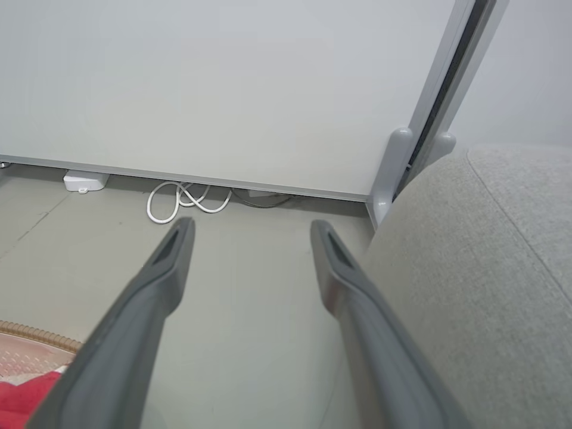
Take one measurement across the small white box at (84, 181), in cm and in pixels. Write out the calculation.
Real size ≈ 9.7 cm
Opposite edges: (64, 180), (105, 184)
Size in pixels = sqrt((105 - 64)^2 + (184 - 180)^2) = 41 px
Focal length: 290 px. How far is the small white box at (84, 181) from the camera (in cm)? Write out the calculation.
Distance from the camera = focal length * real size / size in pixels = 290 * 9.7 / 41 = 68.6 cm
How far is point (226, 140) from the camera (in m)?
0.60
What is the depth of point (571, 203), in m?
0.19
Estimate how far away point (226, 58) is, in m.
0.50
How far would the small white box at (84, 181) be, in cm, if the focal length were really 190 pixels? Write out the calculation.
Distance from the camera = focal length * real size / size in pixels = 190 * 9.7 / 41 = 45.0 cm
